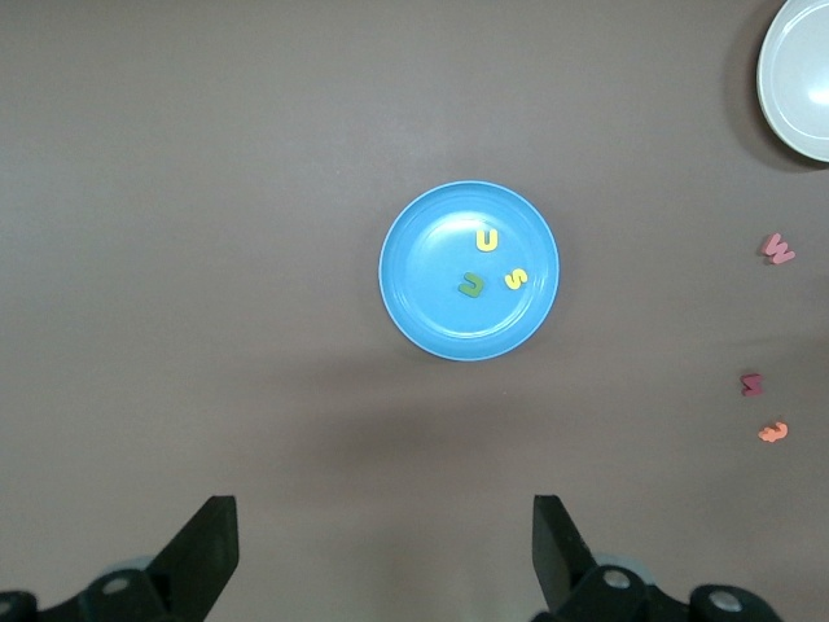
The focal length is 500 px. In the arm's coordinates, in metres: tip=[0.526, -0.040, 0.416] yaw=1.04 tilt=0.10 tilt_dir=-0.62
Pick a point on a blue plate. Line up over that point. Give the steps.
Blue plate: at (429, 290)
Going straight down, the gripper lands at: (412, 305)
Gap right in the picture ≈ 0.020 m
Gap up in the picture ≈ 0.016 m
Picture right, in the arm's axes = (cos(yaw), sin(yaw)) = (cos(1.04), sin(1.04)) = (0.506, 0.862)
Picture up, in the arm's axes = (-sin(yaw), cos(yaw)) = (-0.862, 0.506)
Move = gap right * picture right + gap up * picture up = 0.020 * (0.506, 0.862) + 0.016 * (-0.862, 0.506) = (-0.004, 0.025) m
Goal = tip + move = (0.526, -0.040) + (-0.004, 0.025) = (0.522, -0.015) m
Distance to move = sqrt((-0.004)^2 + 0.025^2) = 0.025 m
Lined up before the move (within 0.02 m)? 0.025 >= 0.02, so no
